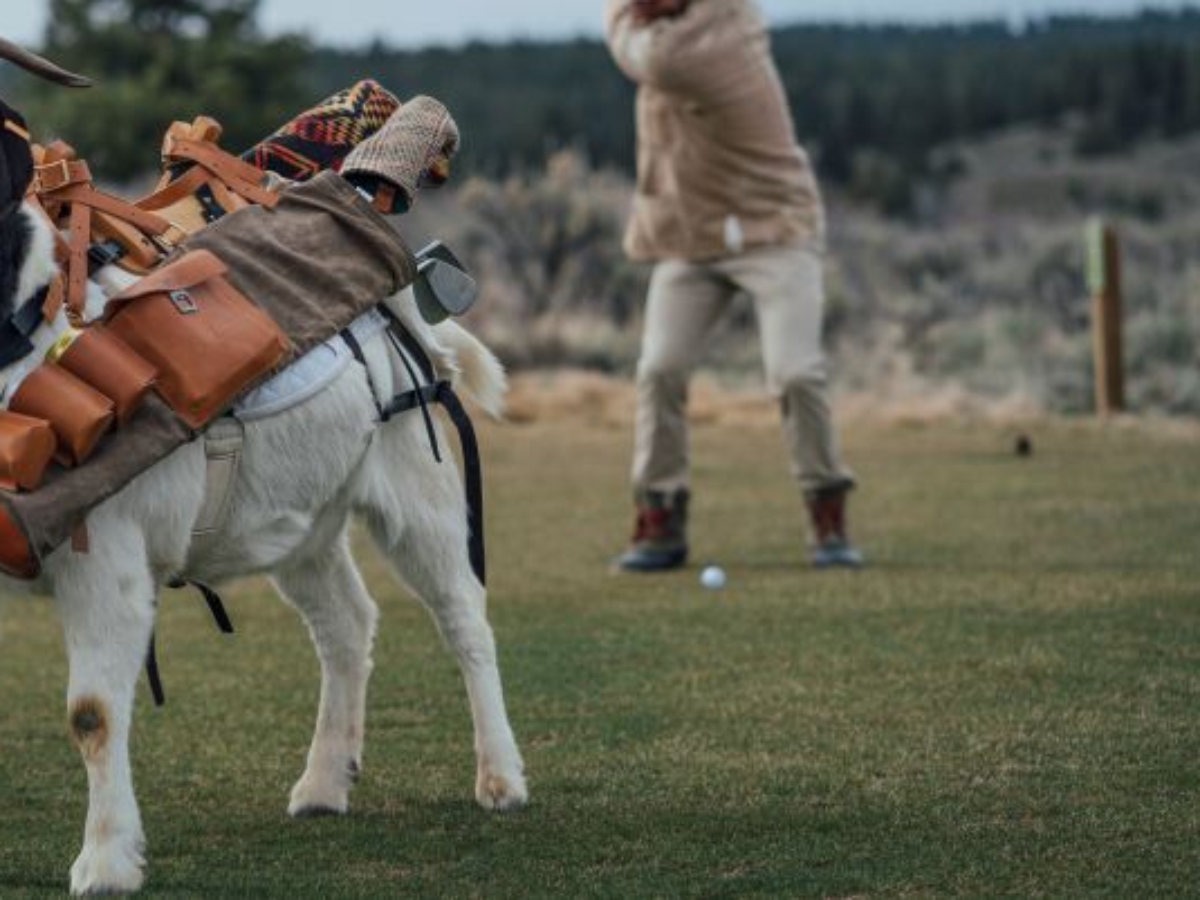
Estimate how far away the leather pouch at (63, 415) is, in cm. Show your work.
Edge pixels: (21, 381), (100, 439)
Actual span ≈ 20.9 cm
Apparent span = √((100 - 21)² + (439 - 381)²) = 98 px
Focal length ≈ 2370 px
Distance from the camera = focal length · actual span / apparent span = 2370 · 20.9 / 98 = 505.4 cm
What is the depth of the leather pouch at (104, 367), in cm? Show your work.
Edge pixels: (71, 330), (144, 396)
Actual span ≈ 21.4 cm
Apparent span = √((144 - 71)² + (396 - 330)²) = 98 px
Distance from the camera = focal length · actual span / apparent span = 2370 · 21.4 / 98 = 517.5 cm
